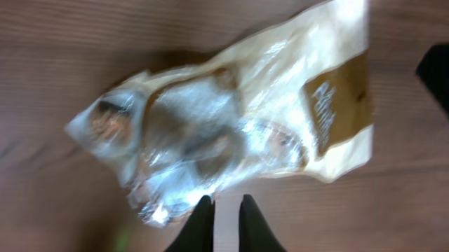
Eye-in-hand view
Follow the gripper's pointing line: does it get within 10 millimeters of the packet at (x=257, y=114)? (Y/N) N
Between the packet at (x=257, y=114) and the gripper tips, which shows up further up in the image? the packet at (x=257, y=114)
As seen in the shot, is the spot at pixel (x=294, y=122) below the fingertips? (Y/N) N
